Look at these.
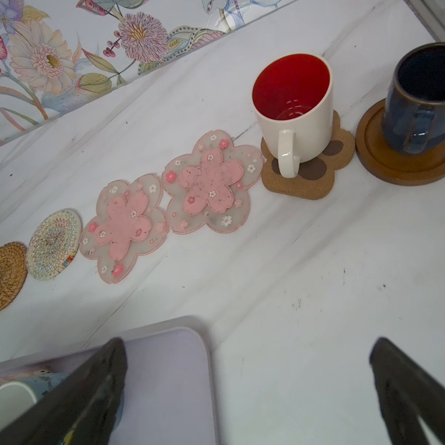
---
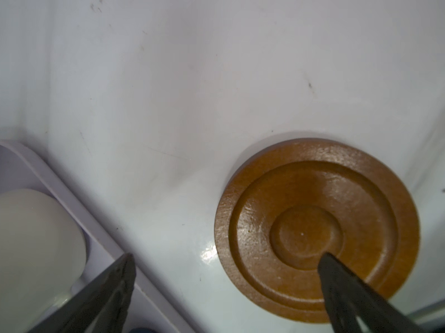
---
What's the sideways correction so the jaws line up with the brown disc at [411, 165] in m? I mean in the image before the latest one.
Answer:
0.179 meters to the right
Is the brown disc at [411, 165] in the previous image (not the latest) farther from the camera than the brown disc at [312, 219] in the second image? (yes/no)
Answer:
yes
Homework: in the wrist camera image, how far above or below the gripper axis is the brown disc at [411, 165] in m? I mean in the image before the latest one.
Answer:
0.008 meters up
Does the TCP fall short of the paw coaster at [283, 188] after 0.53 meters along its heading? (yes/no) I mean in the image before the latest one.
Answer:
no
